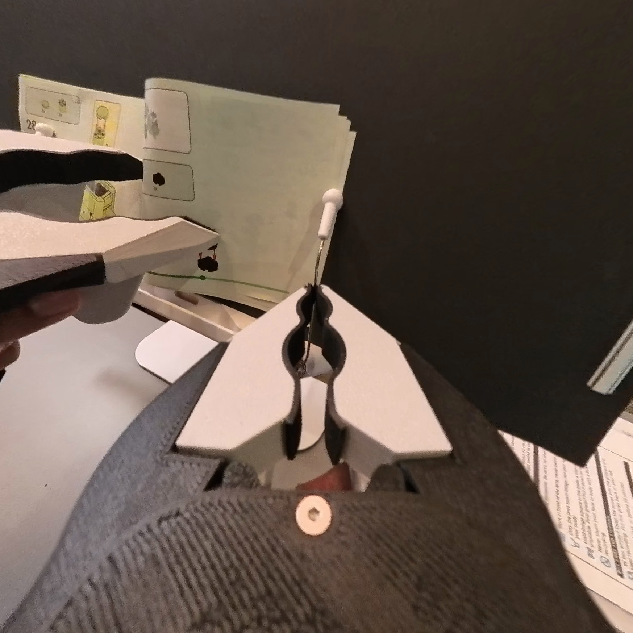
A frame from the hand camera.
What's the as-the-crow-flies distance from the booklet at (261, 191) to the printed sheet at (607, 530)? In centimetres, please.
38.1 centimeters.
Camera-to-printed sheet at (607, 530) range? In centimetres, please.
24.9 centimeters.
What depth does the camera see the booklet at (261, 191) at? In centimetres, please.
15.4 centimeters.
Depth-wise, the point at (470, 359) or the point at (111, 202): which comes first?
The point at (470, 359).
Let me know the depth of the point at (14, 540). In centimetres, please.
19.9 centimeters.
